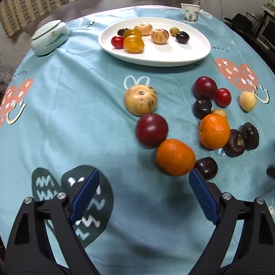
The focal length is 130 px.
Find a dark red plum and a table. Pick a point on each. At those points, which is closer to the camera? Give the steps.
Dark red plum: pixel (151, 130), depth ≈ 14.1 cm
Table: pixel (63, 110), depth ≈ 18.3 cm
Depths: 14.1 < 18.3
Closer: dark red plum
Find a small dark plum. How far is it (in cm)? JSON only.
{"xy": [206, 168], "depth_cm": 13.5}
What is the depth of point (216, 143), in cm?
13.9
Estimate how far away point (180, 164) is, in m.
0.127
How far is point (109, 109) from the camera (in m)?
0.185
